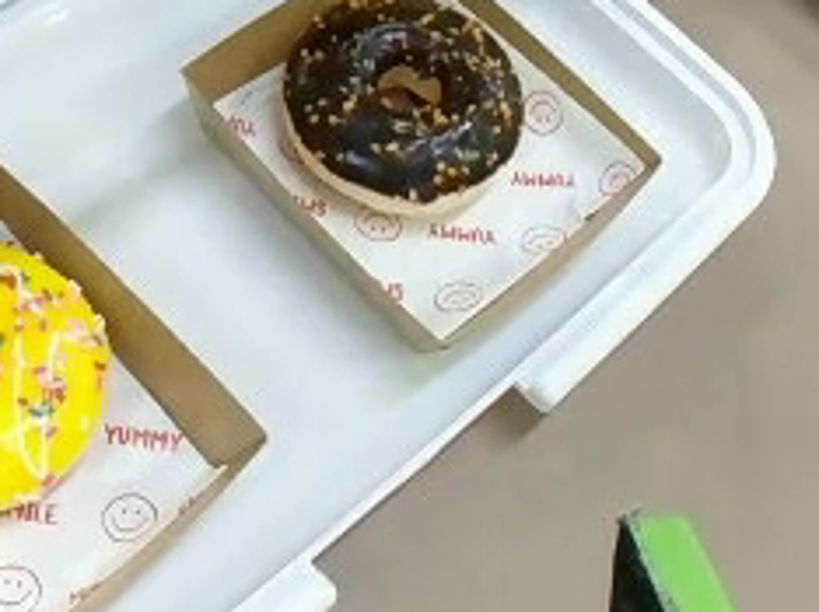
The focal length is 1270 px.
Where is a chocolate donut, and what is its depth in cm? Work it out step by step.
Pixel: (400, 96)
Edge pixels: (285, 104), (519, 104)
Apparent size = 519 - 285 = 234 px
True size: about 9.2 cm
Depth = focal length * true size / apparent size = 1270 * 9.2 / 234 = 49.9 cm
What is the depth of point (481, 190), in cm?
47.0
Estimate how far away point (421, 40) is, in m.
0.489
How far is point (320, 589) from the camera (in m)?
0.379
